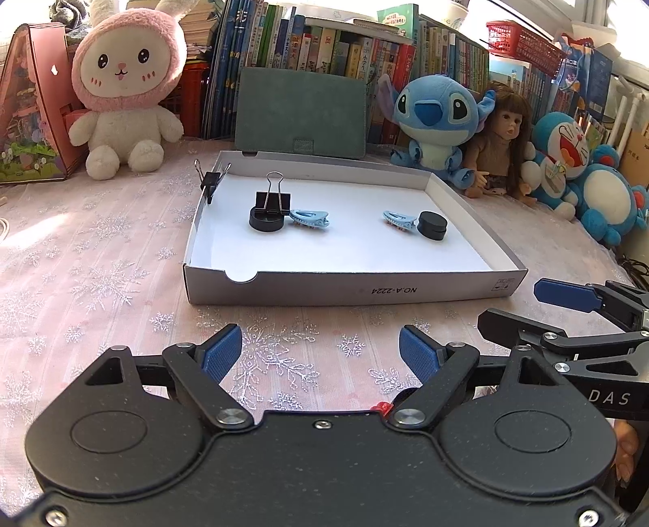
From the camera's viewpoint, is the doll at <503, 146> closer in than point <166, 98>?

No.

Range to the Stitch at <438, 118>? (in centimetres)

41.1 cm.

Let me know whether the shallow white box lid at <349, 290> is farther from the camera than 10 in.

No.

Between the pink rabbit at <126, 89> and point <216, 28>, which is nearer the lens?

The pink rabbit at <126, 89>.

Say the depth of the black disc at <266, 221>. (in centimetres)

26.8 cm.

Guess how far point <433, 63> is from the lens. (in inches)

20.2 in.

